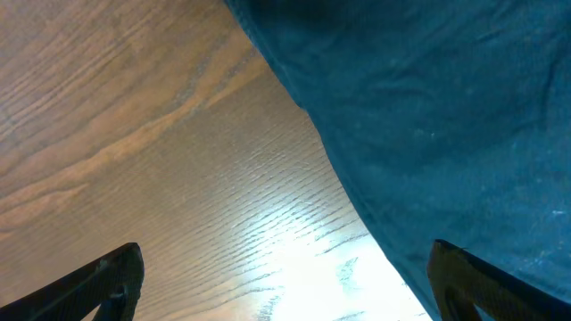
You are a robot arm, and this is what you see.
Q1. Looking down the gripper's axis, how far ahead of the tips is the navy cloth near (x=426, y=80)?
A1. About 154 millimetres, forward only.

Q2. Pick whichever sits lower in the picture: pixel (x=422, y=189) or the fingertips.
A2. In the picture, the fingertips appear lower than pixel (x=422, y=189).

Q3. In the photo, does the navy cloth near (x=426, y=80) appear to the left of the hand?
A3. Nope.

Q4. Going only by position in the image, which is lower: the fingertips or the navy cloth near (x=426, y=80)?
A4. In the image, the fingertips appear lower than the navy cloth near (x=426, y=80).

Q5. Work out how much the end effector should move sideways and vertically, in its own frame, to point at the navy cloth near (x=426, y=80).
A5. Move the gripper 109 millimetres to the right and 35 millimetres up.

